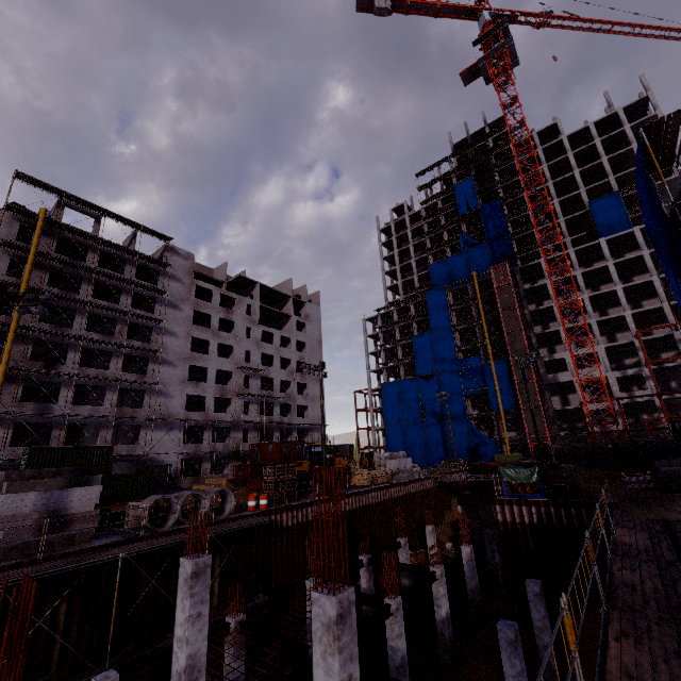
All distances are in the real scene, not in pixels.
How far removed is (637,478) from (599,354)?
125 feet

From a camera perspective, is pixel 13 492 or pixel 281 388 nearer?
pixel 13 492

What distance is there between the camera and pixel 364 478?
3312 centimetres

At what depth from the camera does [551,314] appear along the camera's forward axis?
188 ft

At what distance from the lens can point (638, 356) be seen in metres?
49.1

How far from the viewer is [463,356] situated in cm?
6506

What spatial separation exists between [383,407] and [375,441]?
7532 millimetres

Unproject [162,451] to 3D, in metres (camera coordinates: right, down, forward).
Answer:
(-21.20, 13.23, 40.50)

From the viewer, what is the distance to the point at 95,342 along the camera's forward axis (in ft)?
122

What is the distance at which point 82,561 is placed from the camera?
1345cm

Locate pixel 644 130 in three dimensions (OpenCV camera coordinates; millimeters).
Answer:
(13369, -9248, 14984)

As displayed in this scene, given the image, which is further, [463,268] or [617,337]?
[463,268]

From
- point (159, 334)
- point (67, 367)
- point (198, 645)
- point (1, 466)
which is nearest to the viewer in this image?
point (198, 645)

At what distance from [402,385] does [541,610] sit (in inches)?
1943

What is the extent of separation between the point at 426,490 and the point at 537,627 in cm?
2389

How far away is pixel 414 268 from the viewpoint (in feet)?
249

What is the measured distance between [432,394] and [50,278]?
56769 mm

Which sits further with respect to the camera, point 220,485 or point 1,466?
point 220,485

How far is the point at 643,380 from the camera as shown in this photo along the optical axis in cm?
4828

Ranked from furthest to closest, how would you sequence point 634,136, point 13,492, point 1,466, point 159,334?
point 634,136
point 159,334
point 1,466
point 13,492

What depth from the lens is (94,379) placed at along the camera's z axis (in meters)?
36.6

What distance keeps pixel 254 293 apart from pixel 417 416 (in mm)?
36587

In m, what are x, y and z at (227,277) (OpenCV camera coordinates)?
(-21.40, -11.96, 64.31)
